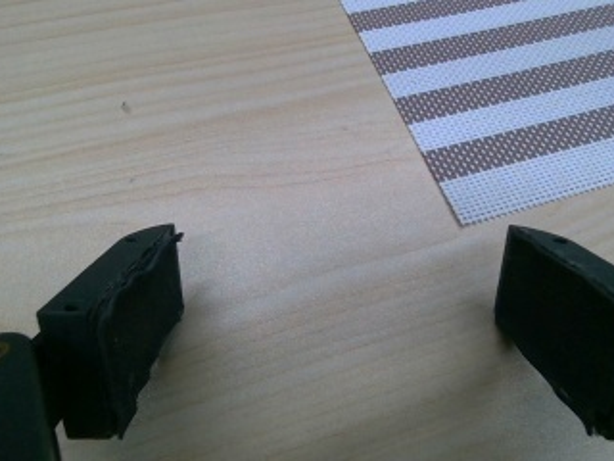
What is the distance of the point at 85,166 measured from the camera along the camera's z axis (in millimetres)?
123

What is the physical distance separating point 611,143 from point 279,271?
0.11 m

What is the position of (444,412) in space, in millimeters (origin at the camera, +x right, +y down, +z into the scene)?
(30, 40, 92)

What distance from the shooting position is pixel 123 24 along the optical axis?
0.504ft

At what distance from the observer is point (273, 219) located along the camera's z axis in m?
0.11

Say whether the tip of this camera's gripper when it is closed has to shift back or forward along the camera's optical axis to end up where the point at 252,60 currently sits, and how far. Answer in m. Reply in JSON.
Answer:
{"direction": "forward", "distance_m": 0.031}

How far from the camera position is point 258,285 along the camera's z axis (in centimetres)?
10.5

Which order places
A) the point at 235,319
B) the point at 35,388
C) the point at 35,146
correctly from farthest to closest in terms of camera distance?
the point at 35,146 > the point at 235,319 > the point at 35,388

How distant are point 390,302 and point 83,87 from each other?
121 millimetres

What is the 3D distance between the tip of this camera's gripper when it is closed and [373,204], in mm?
18

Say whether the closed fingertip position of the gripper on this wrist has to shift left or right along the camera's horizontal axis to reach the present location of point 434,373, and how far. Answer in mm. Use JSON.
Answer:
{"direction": "right", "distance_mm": 20}

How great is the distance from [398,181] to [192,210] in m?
0.06

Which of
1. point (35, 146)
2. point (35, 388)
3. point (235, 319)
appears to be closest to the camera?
point (35, 388)

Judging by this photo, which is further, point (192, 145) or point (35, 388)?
point (192, 145)

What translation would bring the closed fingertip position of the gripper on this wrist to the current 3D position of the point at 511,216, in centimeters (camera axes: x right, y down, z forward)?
(4.7, -1.1, 0.1)

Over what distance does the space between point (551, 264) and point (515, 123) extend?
0.235 ft

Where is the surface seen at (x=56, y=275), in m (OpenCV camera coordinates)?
(-0.065, 0.012, 0.107)

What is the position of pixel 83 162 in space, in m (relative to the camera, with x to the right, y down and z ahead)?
(-0.067, -0.020, 0.124)

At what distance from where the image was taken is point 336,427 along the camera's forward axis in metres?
0.09

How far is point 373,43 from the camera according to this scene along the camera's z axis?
148 millimetres

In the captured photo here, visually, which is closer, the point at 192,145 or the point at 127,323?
the point at 127,323

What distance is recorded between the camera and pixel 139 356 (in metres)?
0.07

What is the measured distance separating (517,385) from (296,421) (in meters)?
0.05

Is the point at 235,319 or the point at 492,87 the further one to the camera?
the point at 492,87

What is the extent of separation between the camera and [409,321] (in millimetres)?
101

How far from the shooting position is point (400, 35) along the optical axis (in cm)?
15.0

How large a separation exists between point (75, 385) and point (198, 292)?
0.141ft
